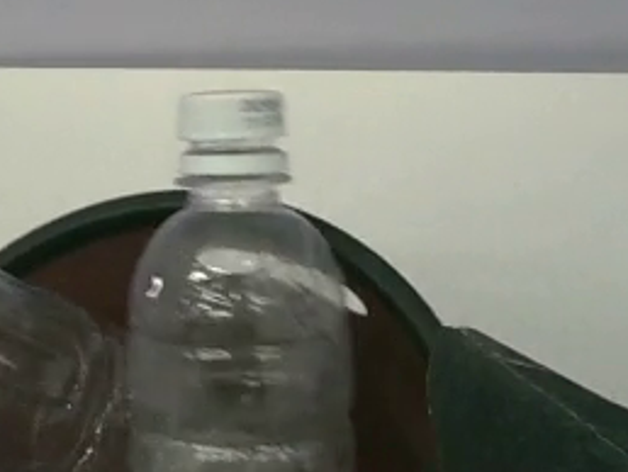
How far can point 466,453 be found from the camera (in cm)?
13.8

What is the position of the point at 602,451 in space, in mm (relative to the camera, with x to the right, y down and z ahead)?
(28, 21, 99)

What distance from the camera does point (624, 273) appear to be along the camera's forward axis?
0.529 m

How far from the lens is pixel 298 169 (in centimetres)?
60.5

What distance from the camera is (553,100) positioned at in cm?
59.2

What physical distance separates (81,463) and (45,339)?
41 millimetres

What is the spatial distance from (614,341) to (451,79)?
7.70 inches

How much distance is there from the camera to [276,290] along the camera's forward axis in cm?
25.8

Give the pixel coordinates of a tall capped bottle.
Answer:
(237, 451)

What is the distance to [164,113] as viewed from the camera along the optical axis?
0.654 metres

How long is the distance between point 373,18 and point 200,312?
391mm

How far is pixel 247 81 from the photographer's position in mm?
653

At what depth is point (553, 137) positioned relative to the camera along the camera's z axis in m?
0.580

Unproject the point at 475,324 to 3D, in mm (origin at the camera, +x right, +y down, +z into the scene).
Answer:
(84, 47, 530)
